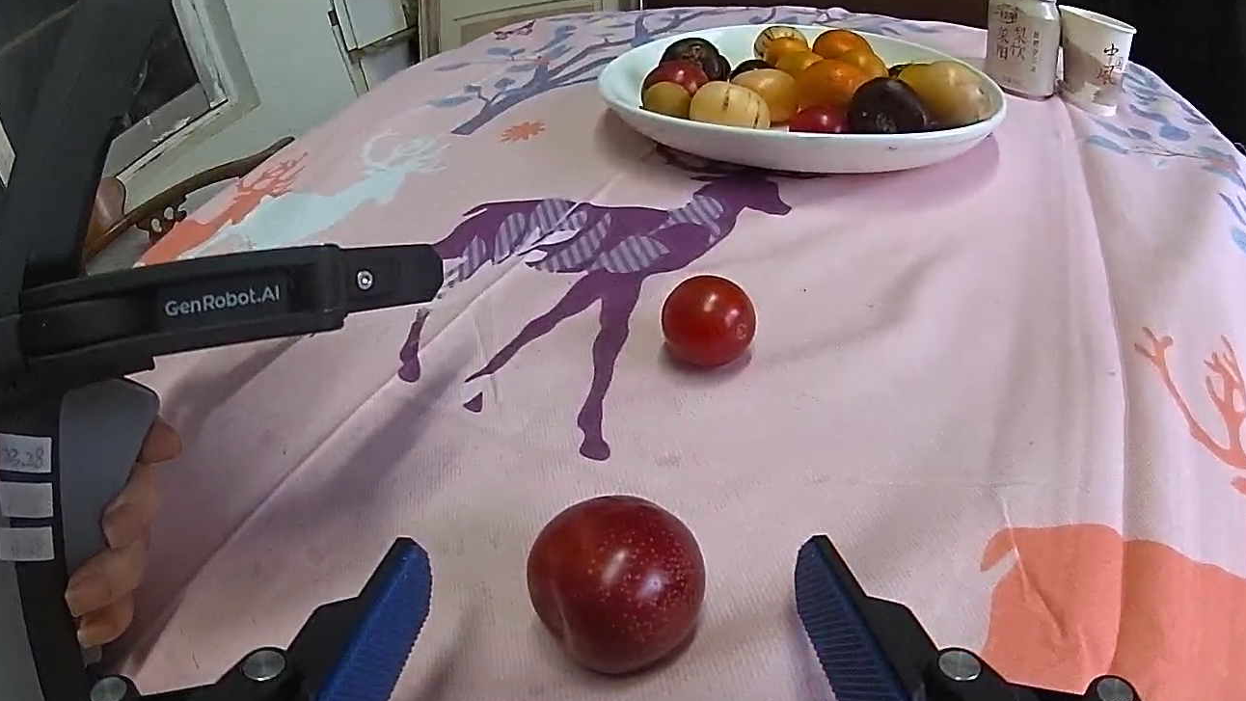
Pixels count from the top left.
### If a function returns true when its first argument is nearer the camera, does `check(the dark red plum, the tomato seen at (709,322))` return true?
yes

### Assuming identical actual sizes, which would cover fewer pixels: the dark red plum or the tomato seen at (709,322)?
the tomato

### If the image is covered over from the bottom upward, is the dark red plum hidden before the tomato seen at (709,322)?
yes

